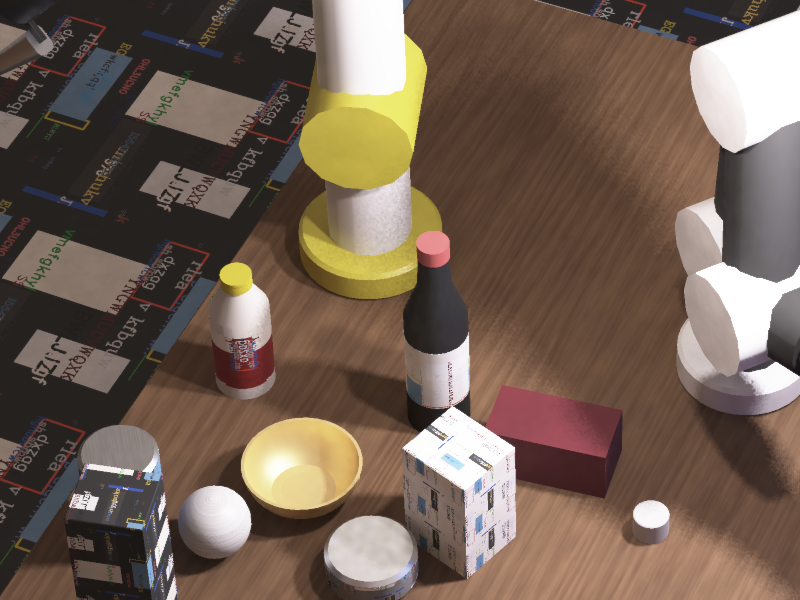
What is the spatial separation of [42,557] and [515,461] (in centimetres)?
44.5

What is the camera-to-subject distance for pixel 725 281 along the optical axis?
297.5 cm

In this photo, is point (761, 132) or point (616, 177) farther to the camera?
point (616, 177)

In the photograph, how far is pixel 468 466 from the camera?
3.016 metres

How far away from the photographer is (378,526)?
10.133ft

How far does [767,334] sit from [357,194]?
1.593 ft

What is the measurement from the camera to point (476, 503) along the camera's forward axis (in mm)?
3027

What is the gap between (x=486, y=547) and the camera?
10.122ft

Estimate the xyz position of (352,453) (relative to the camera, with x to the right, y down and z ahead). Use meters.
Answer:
(-0.044, 0.143, 3.157)

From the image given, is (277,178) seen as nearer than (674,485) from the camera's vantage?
No

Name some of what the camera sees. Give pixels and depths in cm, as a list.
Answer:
- cylinder (650, 522): 309.6 cm
- can (371, 559): 306.2 cm

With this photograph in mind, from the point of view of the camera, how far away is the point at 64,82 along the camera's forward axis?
4764mm

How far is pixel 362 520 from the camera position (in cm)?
309.4

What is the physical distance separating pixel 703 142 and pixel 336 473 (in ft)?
1.892

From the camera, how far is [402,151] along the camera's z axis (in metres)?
3.195

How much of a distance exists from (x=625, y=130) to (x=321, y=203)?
0.338 m

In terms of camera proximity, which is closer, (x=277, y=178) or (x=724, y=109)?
(x=724, y=109)

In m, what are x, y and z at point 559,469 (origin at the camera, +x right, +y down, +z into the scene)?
(0.147, 0.157, 3.139)
